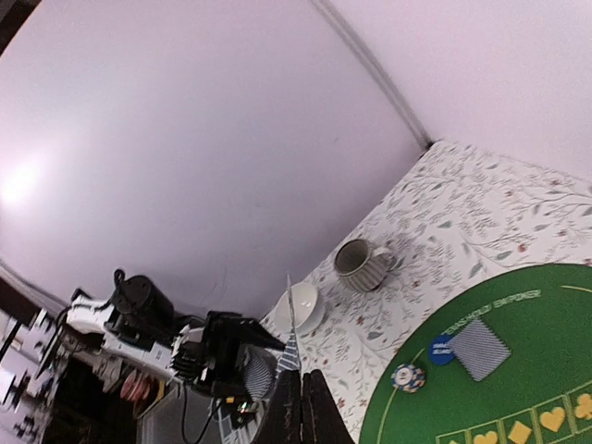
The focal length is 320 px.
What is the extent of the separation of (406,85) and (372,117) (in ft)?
0.40

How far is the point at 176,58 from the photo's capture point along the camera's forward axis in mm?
573

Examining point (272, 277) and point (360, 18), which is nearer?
point (360, 18)

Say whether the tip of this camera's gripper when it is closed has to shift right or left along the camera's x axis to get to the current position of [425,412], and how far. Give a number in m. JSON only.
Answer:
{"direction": "right", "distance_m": 0.179}

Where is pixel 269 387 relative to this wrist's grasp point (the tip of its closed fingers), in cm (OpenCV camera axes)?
(-3.0, 11.9, 19.9)

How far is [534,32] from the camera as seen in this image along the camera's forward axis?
0.28m

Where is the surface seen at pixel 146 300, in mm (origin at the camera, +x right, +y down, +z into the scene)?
(-178, 94, 335)

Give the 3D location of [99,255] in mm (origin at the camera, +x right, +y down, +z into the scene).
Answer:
(-491, 88, 672)

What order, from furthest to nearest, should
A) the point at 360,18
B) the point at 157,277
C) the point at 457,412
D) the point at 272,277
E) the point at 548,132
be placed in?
the point at 272,277 > the point at 157,277 > the point at 360,18 > the point at 548,132 > the point at 457,412

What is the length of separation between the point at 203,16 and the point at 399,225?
623mm

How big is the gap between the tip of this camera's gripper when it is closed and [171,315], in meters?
0.34

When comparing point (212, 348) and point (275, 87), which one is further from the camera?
point (275, 87)

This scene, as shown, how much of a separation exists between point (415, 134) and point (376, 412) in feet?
2.21

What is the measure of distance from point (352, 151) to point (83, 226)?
2.255 ft

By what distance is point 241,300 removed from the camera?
0.83m

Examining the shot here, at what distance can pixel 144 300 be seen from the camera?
1.093ft

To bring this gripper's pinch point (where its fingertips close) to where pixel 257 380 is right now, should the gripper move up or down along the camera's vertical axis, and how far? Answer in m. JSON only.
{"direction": "down", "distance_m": 0.121}

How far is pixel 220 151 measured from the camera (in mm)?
677

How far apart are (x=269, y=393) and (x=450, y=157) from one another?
2.084 ft

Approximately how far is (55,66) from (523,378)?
3.280 ft

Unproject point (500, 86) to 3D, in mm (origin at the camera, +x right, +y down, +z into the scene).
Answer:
(337, -222, 418)

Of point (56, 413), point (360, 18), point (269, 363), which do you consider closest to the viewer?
point (269, 363)

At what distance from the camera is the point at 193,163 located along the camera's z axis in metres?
0.67

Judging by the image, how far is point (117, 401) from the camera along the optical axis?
2.88 m

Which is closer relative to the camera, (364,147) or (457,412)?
(457,412)

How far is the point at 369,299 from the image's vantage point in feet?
1.94

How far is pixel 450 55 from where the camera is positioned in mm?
463
